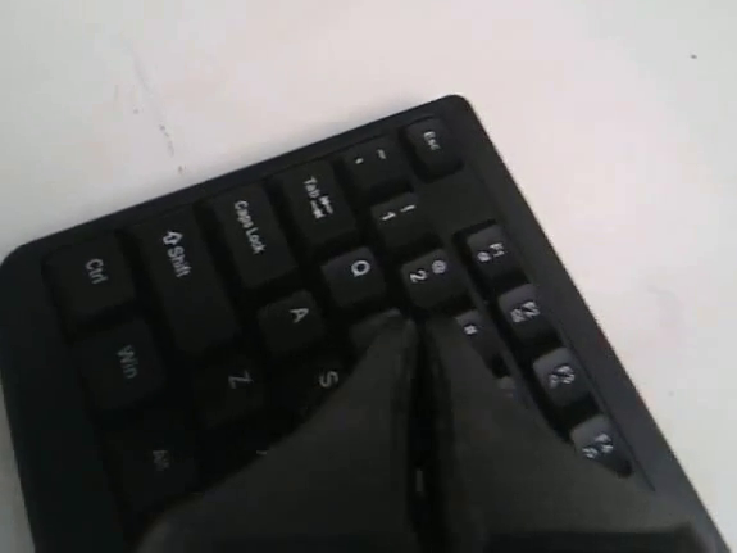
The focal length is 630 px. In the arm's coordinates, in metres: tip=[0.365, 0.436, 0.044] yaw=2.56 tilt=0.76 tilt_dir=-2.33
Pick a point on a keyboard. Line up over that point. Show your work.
Keyboard: at (177, 329)
Going straight down, the gripper lands at: (373, 420)
Gap right in the picture ≈ -0.050 m
Gap up in the picture ≈ 0.018 m
Picture right, in the arm's axes = (cos(yaw), sin(yaw)) = (cos(2.56), sin(2.56)) = (-0.836, 0.549)
Picture up, in the arm's axes = (-sin(yaw), cos(yaw)) = (-0.549, -0.836)
Move = gap right × picture right + gap up × picture up = -0.050 × (-0.836, 0.549) + 0.018 × (-0.549, -0.836) = (0.032, -0.042) m
New position = tip + move = (0.365, 0.436) + (0.032, -0.042) = (0.397, 0.394) m
Distance to move = √(0.032² + (-0.042)²) = 0.053 m
Already lined up (within 0.02 m)? 0.053 ≥ 0.02, so no
